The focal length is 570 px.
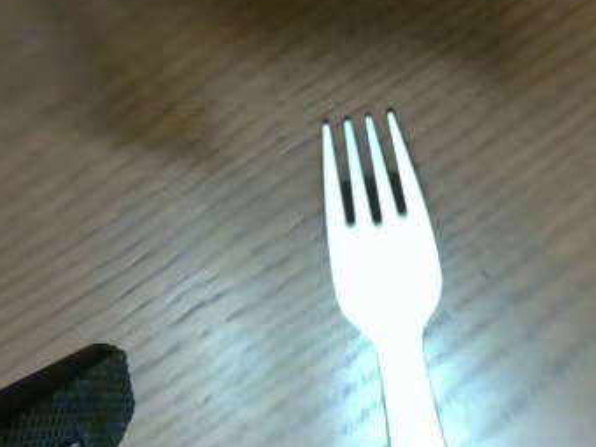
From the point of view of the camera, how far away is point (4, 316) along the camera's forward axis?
156 mm

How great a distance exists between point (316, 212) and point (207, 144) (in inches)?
1.21

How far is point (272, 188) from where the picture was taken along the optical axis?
14.2 cm

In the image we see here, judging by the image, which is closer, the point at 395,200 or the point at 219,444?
the point at 395,200

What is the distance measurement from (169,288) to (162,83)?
0.052 m

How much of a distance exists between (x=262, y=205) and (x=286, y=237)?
0.033 feet

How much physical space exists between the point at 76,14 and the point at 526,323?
13.5cm

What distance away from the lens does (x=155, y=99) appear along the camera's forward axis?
0.136 metres

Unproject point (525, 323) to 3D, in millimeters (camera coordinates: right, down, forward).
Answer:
(62, 28, 151)

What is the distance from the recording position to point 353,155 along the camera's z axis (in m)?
0.138

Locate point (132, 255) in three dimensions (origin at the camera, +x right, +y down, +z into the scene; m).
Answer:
(-0.040, 0.008, 0.149)

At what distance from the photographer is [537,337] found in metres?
0.152

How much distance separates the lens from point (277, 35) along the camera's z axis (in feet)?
0.425

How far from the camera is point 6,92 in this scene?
0.450ft

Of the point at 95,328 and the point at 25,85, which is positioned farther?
the point at 95,328

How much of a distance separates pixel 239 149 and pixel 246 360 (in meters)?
0.057

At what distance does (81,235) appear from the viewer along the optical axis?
0.148 m

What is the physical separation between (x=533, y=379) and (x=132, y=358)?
0.360ft

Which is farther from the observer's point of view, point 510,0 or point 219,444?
point 219,444

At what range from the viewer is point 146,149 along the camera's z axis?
0.459 ft

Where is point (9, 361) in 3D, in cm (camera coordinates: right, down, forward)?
(-7.3, 3.5, 16.0)
